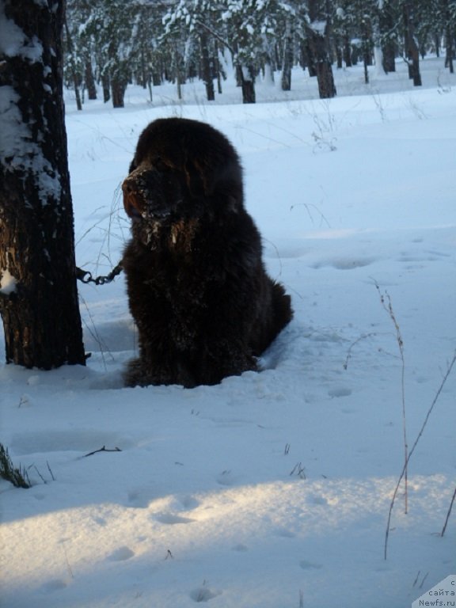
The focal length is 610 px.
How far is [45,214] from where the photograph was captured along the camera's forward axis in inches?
133

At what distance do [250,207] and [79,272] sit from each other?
4900 millimetres

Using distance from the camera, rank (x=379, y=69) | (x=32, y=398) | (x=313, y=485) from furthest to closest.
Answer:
1. (x=379, y=69)
2. (x=32, y=398)
3. (x=313, y=485)

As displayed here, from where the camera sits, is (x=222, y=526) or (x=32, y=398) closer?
(x=222, y=526)

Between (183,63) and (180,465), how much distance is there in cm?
3840

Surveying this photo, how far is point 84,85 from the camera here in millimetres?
47656

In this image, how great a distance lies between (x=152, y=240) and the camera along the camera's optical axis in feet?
11.6

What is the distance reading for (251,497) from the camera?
2068mm

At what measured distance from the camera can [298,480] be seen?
2.16m

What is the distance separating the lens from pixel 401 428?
2.62 m

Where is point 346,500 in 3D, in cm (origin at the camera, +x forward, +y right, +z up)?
(203, 39, -65)

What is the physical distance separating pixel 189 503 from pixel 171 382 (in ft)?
5.67

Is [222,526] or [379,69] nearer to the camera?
[222,526]

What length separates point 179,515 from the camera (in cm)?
198

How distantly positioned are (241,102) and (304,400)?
3136 centimetres

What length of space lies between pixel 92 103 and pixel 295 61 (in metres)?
34.9

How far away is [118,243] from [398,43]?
35.0 m

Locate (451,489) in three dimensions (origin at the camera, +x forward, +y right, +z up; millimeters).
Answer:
(2078, 762, -633)

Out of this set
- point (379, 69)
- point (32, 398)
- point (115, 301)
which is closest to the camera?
point (32, 398)

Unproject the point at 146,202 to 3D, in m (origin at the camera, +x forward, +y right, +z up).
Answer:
(3.31, -0.44, 0.55)

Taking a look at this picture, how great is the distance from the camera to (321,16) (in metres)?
24.3

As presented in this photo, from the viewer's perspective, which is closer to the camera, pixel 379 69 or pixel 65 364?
pixel 65 364

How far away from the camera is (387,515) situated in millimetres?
1938
